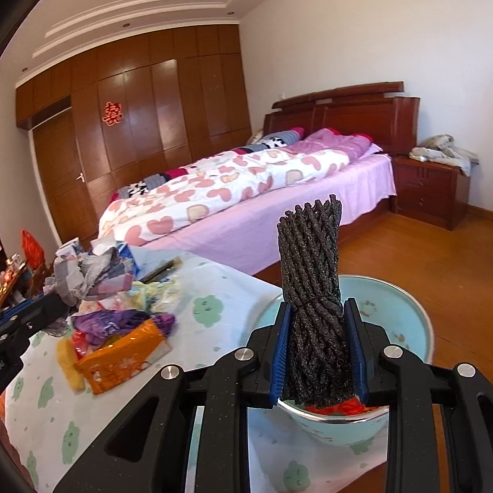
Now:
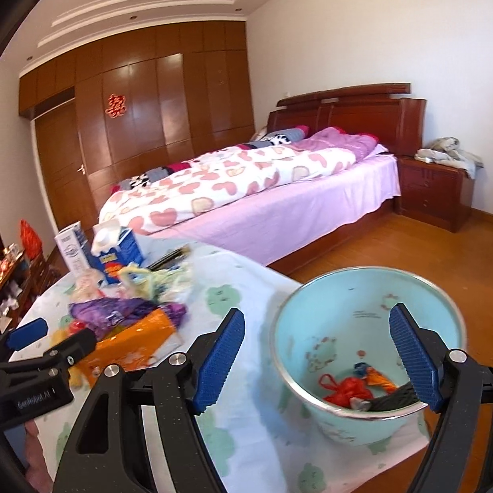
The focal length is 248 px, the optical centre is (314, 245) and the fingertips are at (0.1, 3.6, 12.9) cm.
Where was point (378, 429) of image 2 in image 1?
[355, 431]
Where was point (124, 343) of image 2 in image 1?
[120, 350]
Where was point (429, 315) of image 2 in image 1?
[403, 320]
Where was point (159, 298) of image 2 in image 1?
[151, 308]
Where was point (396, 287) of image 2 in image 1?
[372, 294]
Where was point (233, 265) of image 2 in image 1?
[219, 276]
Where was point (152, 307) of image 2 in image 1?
[144, 318]
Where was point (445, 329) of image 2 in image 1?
[416, 333]
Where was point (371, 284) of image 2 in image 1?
[348, 292]
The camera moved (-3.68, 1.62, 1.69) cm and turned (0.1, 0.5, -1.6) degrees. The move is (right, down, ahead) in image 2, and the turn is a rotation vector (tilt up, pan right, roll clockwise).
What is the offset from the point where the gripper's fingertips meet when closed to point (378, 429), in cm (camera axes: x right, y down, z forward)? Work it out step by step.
Match in image 1: (355, 431)
Lens distortion: too large to triangulate
Estimated depth: about 20.7 cm
Right of the camera: about 6.9 cm
Down from the camera: about 19.9 cm
From the fingertips = (right, down, depth) - fingertips = (6.9, 19.9, 20.7) - (0.1, 3.6, 12.9) = (6.8, 16.3, 7.8) cm
Between the fingers? no
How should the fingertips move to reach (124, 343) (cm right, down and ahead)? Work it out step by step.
Match in image 1: (120, 350)
Lens distortion: too large to triangulate
Estimated depth: about 18.5 cm
Right of the camera: about -19.8 cm
Down from the camera: about 10.1 cm
From the fingertips = (right, down, depth) - fingertips = (-19.8, 10.1, 18.5) - (0.1, 3.6, 12.9) = (-19.9, 6.5, 5.6) cm
Between the fingers? no
